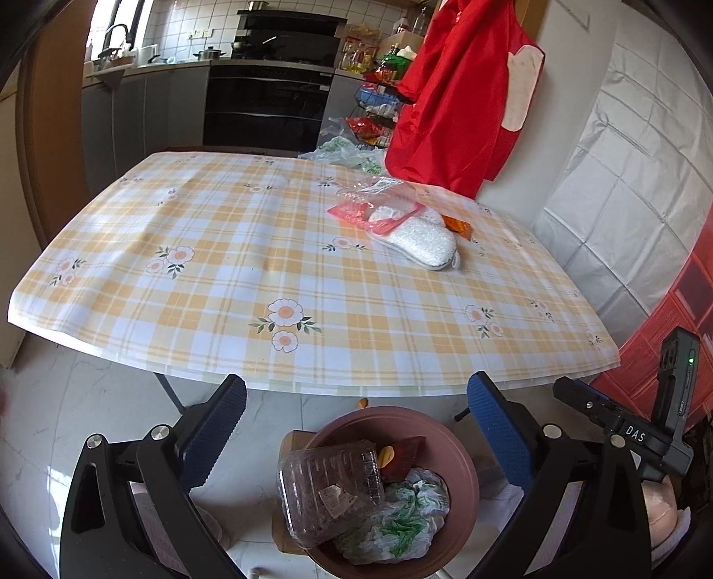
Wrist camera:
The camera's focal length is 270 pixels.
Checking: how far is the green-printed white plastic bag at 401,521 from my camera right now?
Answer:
28.2 cm
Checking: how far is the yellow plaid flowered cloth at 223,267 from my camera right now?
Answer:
31.8 cm
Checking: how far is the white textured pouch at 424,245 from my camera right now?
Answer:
42.3 cm
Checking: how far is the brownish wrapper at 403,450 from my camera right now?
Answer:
35.8 cm
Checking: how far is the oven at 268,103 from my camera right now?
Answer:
154.8 cm
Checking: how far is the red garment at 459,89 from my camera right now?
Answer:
51.5 cm
